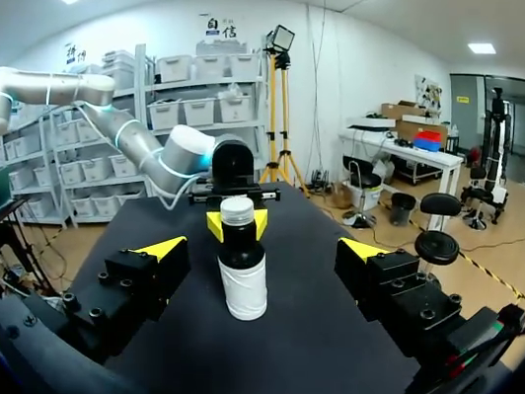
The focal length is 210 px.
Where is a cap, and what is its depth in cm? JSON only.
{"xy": [236, 210], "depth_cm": 22.7}
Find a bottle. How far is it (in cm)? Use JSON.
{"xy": [241, 258], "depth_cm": 23.1}
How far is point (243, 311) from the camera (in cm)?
25.8
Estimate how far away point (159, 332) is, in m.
0.23
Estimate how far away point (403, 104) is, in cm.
280.1
